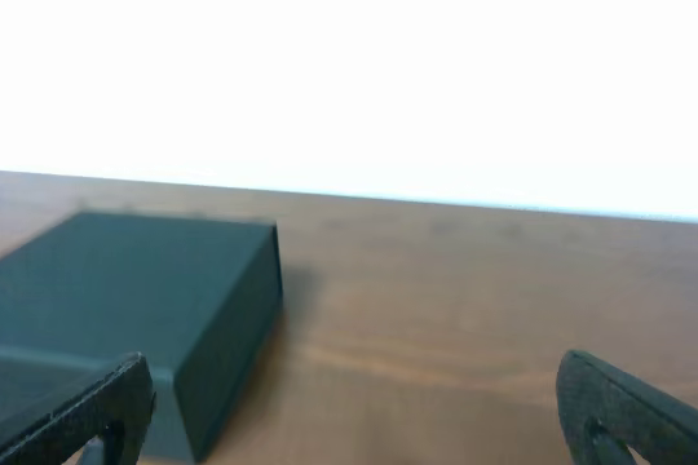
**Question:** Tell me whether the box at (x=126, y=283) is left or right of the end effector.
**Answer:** left

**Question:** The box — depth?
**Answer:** roughly 29.6 centimetres

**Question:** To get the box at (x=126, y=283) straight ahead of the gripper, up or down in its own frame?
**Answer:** down

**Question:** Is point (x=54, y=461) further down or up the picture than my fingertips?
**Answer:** down

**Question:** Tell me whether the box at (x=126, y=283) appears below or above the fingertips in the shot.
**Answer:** above

